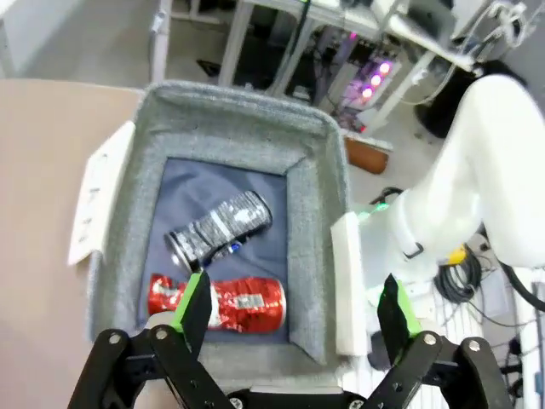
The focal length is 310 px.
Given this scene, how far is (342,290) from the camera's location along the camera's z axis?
276 mm

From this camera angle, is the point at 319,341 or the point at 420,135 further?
the point at 420,135

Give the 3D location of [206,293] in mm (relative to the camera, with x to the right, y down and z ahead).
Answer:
(-31, 40, 139)

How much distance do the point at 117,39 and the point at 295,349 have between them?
196.0cm

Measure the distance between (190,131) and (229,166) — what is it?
68mm

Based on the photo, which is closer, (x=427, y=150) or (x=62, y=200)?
(x=62, y=200)

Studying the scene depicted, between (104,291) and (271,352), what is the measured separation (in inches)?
6.79

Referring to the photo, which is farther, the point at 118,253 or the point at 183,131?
the point at 183,131

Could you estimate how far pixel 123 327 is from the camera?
0.26 metres

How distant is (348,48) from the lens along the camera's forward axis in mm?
1320

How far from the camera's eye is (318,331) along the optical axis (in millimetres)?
303

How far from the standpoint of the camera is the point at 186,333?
0.354 feet

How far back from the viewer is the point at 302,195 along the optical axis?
0.38 m

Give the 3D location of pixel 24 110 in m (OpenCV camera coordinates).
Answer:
(-0.376, -0.148, 0.340)

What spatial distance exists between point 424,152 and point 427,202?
2001 mm

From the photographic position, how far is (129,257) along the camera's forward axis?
0.29 m

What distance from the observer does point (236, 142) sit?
0.38 meters

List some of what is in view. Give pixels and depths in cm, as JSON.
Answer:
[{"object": "dark can", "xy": [217, 231], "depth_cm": 32.6}]
